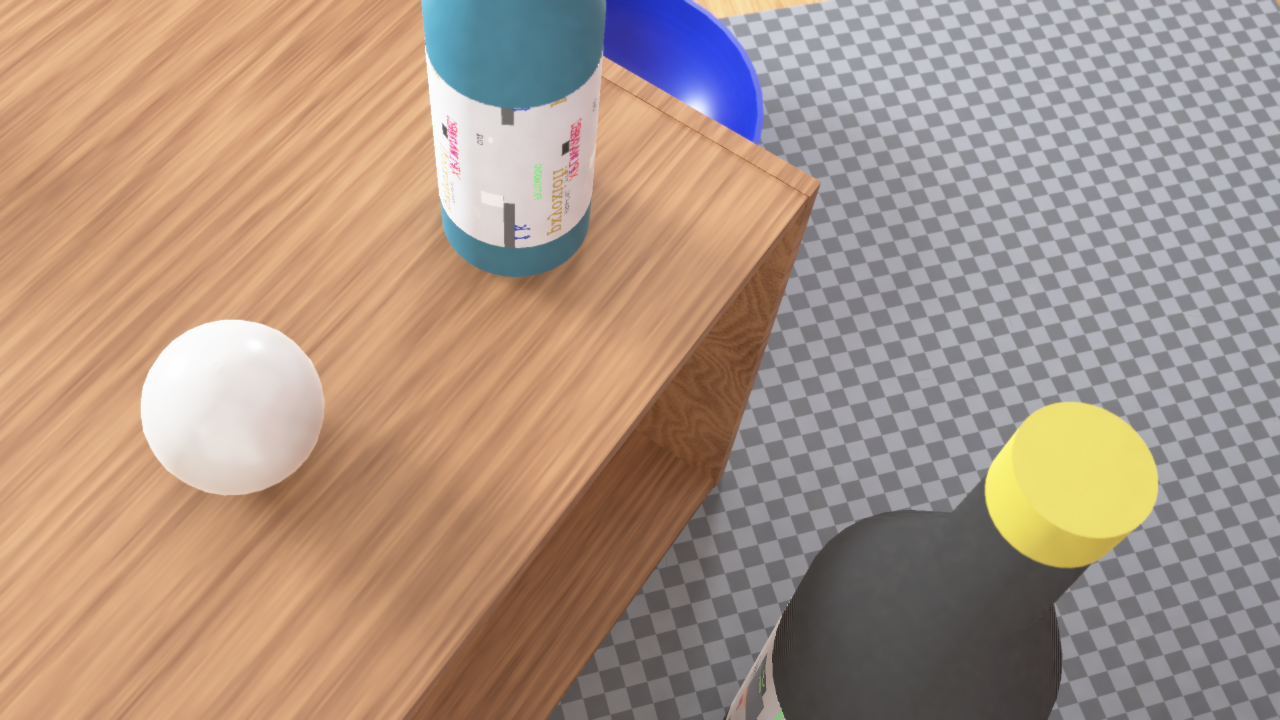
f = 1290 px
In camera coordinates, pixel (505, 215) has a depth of 33.9 centimetres.
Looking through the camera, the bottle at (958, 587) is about 29.7 centimetres away.
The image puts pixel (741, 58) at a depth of 63.7 centimetres.
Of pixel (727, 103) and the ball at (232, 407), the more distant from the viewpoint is pixel (727, 103).
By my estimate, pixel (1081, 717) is 54.2 centimetres from the camera.
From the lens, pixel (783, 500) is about 58.0 centimetres away.
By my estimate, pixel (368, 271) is 36.2 centimetres from the camera.
